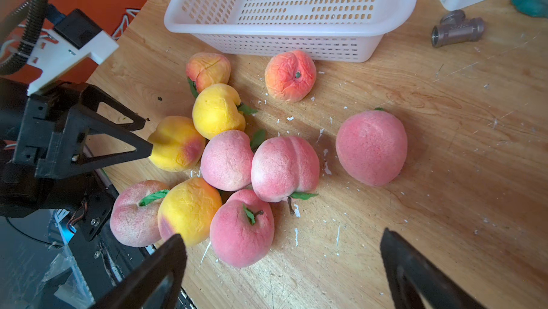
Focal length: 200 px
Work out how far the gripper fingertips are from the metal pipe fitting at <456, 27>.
around 31.3 centimeters

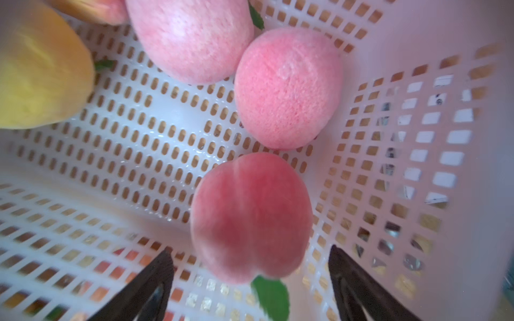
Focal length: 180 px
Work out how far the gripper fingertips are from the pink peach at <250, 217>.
around 2.1 centimeters

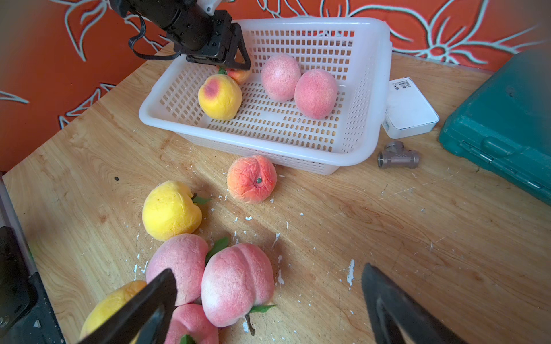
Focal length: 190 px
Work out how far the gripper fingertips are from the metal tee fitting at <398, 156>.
around 27.1 centimeters

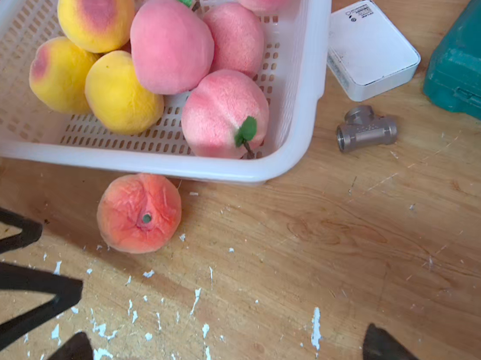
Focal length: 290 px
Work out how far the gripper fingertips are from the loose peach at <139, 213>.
around 16.1 centimeters

